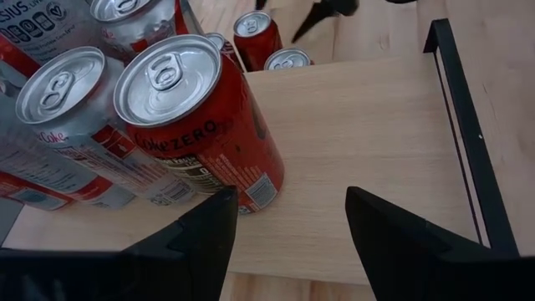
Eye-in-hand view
Along the camera's axes, how far is it from the Coke can located at (x=186, y=107) to the red can located at (x=257, y=37) in each of left/right, up/down and forward/back? [centimetres]
1.7 cm right, 13.3 cm up, 24.5 cm forward
Is the gripper opening of 11 cm wide enough to fit around the Coke can located at (x=186, y=107)?
Yep
